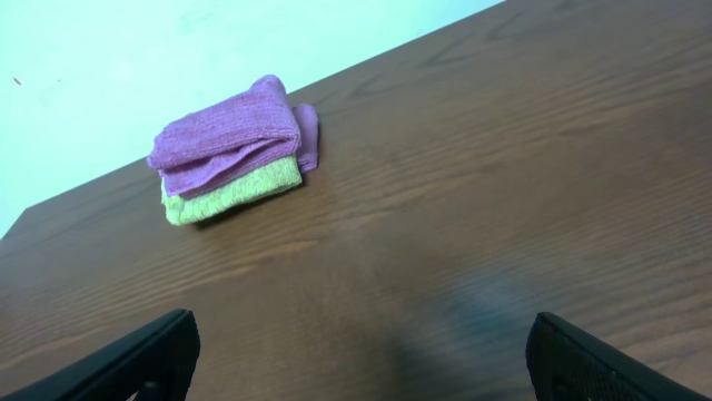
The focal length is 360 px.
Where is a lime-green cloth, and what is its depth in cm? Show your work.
Pixel: (275, 177)
Edges: (164, 205), (300, 176)
Span in pixels = sqrt((300 - 164)**2 + (205 - 176)**2) = 139 px
Real span ~ 14.5 cm
Depth = focal length * real span / span in pixels = 360 * 14.5 / 139 = 37.6 cm
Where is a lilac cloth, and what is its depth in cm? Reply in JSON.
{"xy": [243, 133], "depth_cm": 35.8}
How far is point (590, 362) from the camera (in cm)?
7.0
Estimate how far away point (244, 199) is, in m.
0.378
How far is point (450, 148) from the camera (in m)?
0.359
